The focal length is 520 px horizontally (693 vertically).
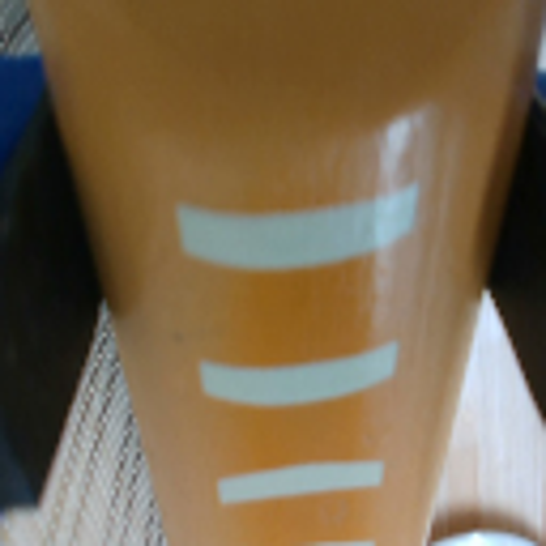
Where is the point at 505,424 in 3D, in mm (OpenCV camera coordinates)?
(226, 111, 519)

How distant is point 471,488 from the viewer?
21.75 inches

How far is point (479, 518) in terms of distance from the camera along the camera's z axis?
0.573 m

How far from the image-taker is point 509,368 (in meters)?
0.492

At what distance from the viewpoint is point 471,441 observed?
528 mm

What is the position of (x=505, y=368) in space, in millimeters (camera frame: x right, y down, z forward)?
(214, 67, 492)

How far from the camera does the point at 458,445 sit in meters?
0.530

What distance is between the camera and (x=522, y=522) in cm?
57.5

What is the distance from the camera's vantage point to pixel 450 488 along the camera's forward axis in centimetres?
55.3

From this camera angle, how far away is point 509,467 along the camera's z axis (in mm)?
542

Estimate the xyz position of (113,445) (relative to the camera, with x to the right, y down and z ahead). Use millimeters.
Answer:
(-165, 134, 545)

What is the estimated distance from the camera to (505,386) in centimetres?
50.0
